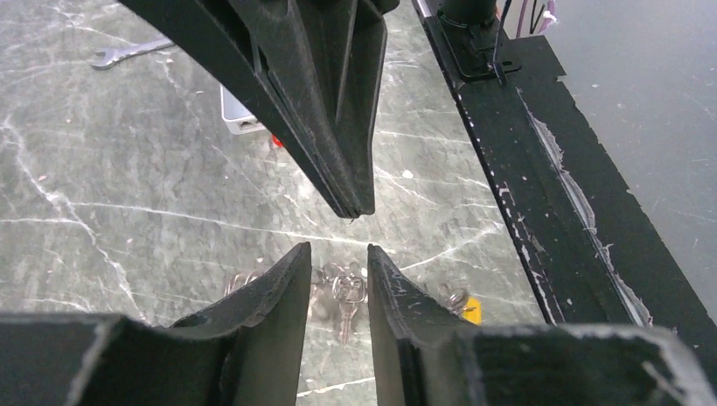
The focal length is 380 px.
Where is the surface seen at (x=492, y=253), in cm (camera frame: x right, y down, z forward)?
(11.7, 4.4, 33.0)

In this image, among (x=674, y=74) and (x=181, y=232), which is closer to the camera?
(x=181, y=232)

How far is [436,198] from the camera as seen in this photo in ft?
1.17

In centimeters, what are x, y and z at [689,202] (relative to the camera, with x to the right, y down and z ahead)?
(29.7, 0.0, 33.8)

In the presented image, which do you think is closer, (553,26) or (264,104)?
(264,104)

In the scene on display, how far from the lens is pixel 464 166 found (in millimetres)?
372

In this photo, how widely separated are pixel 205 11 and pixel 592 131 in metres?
0.39

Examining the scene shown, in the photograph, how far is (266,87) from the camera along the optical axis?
0.12m

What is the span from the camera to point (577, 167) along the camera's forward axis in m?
0.36

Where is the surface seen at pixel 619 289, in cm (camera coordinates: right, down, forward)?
(21.2, 7.0, 30.6)

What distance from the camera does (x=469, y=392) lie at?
31 mm

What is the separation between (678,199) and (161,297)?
0.47 metres

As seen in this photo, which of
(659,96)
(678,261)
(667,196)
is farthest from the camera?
(659,96)

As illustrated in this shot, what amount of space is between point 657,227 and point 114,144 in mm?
542

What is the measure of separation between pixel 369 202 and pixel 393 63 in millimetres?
340

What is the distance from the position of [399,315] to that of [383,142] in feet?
1.06

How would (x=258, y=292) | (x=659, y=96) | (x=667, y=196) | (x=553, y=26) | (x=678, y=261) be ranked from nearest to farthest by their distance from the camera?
(x=258, y=292), (x=678, y=261), (x=667, y=196), (x=659, y=96), (x=553, y=26)

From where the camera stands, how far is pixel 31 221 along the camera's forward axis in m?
0.37

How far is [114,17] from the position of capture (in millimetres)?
513

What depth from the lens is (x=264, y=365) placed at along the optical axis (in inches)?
2.72

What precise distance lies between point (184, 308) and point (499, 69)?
1.302ft

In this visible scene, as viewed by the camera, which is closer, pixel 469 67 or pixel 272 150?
pixel 272 150

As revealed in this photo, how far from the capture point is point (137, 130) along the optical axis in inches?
16.39
